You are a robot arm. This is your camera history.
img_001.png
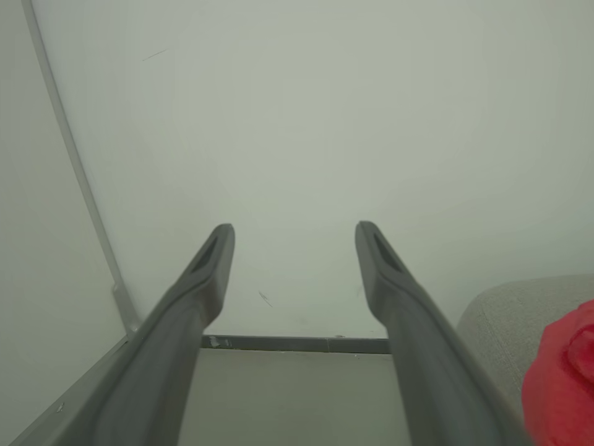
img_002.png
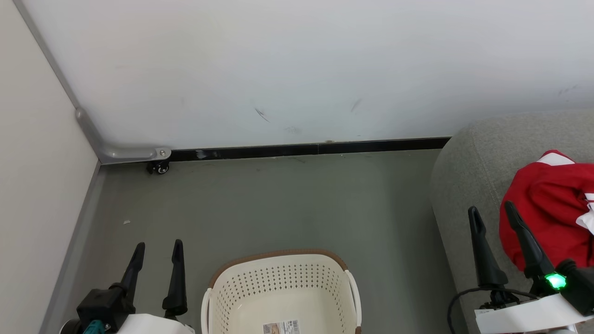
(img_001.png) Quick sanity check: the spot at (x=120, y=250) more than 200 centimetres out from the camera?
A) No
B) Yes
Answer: A)
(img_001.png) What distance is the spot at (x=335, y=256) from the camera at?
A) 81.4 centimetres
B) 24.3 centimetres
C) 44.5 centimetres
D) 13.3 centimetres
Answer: A)
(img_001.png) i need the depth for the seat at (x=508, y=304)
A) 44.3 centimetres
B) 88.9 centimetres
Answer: A)
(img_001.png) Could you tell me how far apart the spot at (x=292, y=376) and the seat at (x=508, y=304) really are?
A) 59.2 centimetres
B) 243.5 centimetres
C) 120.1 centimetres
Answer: A)
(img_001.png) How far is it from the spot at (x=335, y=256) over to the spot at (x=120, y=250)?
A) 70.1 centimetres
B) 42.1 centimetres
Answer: A)
